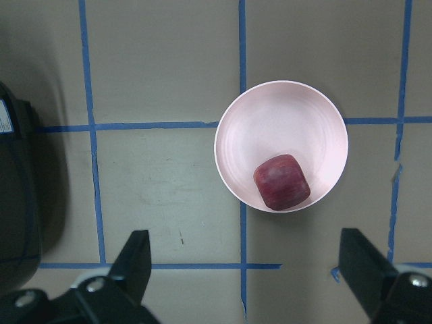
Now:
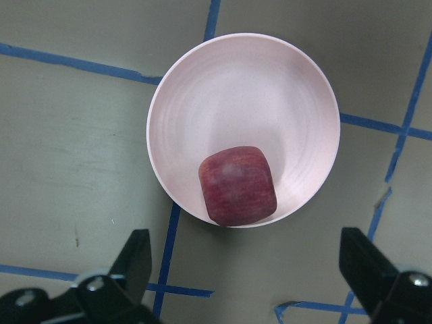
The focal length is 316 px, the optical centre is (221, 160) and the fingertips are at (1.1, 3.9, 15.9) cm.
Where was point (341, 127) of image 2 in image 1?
[350, 129]
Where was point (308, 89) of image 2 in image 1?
[318, 108]
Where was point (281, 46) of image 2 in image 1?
[293, 85]
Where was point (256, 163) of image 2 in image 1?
[289, 164]
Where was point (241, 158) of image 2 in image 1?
[279, 163]
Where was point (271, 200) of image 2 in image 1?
[304, 186]
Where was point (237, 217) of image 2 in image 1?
[284, 201]
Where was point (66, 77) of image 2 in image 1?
[159, 135]
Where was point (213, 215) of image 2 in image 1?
[268, 203]
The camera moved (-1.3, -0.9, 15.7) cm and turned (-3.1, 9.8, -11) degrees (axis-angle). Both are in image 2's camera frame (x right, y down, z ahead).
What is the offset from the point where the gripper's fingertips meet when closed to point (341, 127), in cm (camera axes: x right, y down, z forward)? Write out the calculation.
Same point in image 1: (350, 129)
Lens distortion: small
With the camera's turn undone = (350, 129) rotated by (3.1, -9.8, 11) degrees = (296, 133)
Parallax in x = 296 - 341 = -45 px
Pixels from centre = 296 - 221 = 75 px
Depth = (focal length * move right - pixels from centre * move ahead) / parallax = (316 * (-1.3) - 75 * 15.7) / (-45) = (-410.8 - 1177.5) / (-45) = -1588.3 / (-45) = 35.3 cm
Right of the camera = (x - centre x) * depth / focal length = (341 - 221) * 35.3 / 316 = 13.4 cm
Down from the camera = (y - centre y) * depth / focal length = (127 - 160) * 35.3 / 316 = -3.7 cm
From the fingertips = (right, down, depth) - fingertips = (13.4, -3.7, 35.3) - (1.1, 3.9, 15.9) = (12.3, -7.6, 19.4) cm
Between the fingers? no
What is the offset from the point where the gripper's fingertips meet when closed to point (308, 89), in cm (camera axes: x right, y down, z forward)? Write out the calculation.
Same point in image 1: (318, 108)
Lens distortion: small
With the camera's turn undone = (318, 108) rotated by (3.1, -9.8, 11) degrees = (272, 107)
Parallax in x = 272 - 308 = -36 px
Pixels from centre = 272 - 221 = 51 px
Depth = (focal length * move right - pixels from centre * move ahead) / parallax = (316 * (-1.3) - 51 * 15.7) / (-36) = (-410.8 - 800.7) / (-36) = -1211.5 / (-36) = 33.7 cm
Right of the camera = (x - centre x) * depth / focal length = (308 - 221) * 33.7 / 316 = 9.3 cm
Down from the camera = (y - centre y) * depth / focal length = (89 - 160) * 33.7 / 316 = -7.6 cm
From the fingertips = (right, down, depth) - fingertips = (9.3, -7.6, 33.7) - (1.1, 3.9, 15.9) = (8.2, -11.5, 17.8) cm
Between the fingers? no
